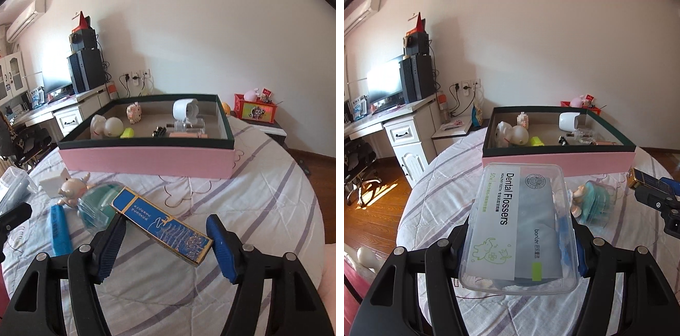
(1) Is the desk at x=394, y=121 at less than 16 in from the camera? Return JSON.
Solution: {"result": false}
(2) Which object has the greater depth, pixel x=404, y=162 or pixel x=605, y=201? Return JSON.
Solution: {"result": "pixel x=404, y=162"}
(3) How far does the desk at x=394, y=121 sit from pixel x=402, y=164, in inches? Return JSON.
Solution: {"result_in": 14.8}
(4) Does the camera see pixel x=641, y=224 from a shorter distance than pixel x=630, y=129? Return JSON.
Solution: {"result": true}
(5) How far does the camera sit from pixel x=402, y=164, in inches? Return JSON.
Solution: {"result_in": 42.4}
